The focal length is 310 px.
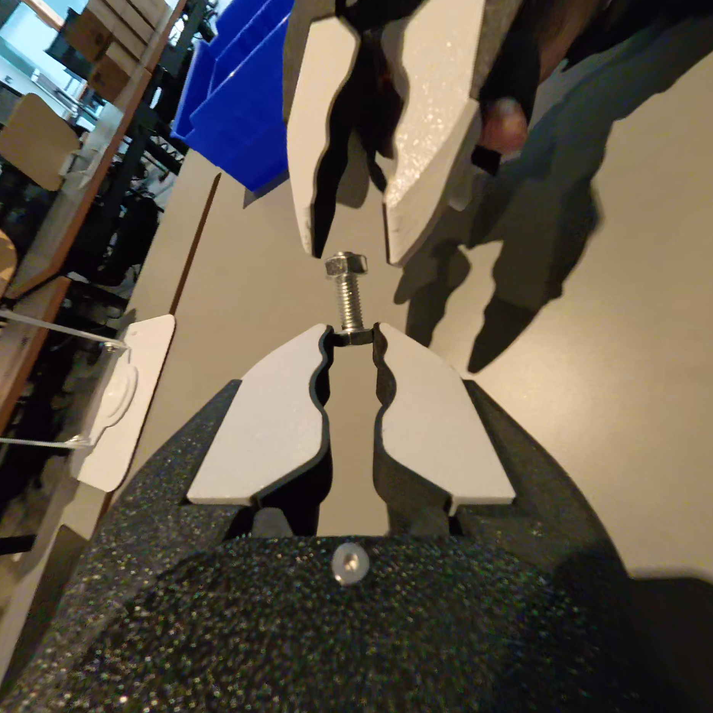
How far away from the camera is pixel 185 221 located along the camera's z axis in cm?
51.1

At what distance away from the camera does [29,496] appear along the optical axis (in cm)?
255.8

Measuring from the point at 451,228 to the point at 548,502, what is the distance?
8.10 inches

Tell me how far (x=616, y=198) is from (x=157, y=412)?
451 mm

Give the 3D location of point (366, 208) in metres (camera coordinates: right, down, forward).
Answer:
(0.009, -0.137, 0.283)

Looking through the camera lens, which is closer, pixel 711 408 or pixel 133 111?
pixel 711 408

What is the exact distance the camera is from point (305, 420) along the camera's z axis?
0.267 feet

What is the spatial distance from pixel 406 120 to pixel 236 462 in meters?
0.120

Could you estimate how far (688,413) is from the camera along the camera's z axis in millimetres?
132

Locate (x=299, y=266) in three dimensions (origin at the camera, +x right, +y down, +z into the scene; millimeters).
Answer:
(-57, -91, 308)

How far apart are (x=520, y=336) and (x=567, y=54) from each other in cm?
15.4

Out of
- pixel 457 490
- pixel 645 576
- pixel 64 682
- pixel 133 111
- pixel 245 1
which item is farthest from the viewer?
pixel 133 111

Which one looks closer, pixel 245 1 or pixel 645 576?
pixel 645 576

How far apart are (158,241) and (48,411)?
164.8cm

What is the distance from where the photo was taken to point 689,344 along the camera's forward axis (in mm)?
139

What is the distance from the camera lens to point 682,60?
177mm

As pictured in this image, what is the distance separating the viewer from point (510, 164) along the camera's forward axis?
21.2 centimetres

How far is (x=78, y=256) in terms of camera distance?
4.541ft

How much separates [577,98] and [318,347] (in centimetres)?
25.0

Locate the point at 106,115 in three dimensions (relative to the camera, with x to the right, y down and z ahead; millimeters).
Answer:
(-1502, -1446, 1827)

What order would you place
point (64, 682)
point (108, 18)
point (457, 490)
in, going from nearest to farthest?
1. point (64, 682)
2. point (457, 490)
3. point (108, 18)

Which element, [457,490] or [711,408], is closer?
[457,490]

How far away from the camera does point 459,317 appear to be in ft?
0.658
